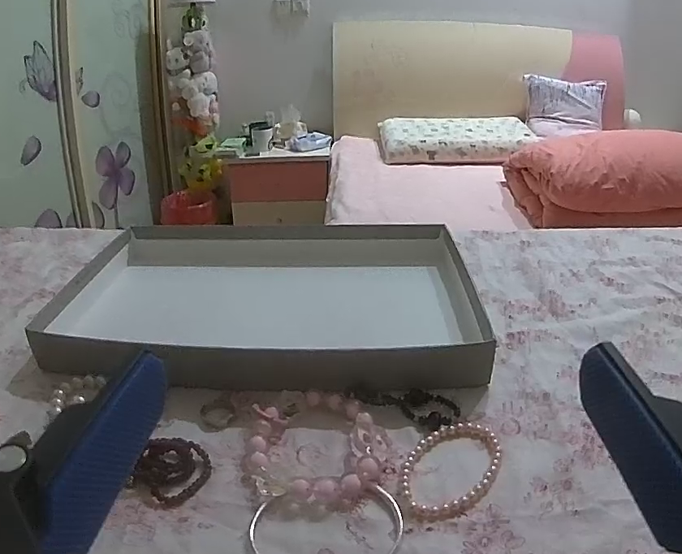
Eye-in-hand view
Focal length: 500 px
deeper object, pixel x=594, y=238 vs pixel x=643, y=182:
pixel x=643, y=182
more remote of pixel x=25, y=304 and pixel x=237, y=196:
pixel x=237, y=196
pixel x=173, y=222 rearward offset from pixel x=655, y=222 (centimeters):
92.8
